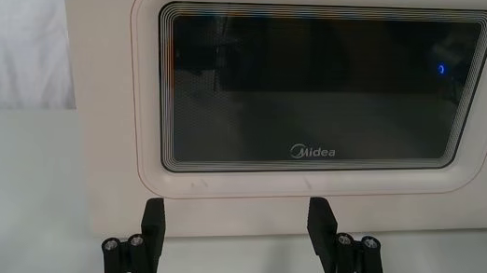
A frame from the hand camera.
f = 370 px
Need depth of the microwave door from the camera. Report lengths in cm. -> 25.6
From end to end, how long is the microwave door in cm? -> 22.6
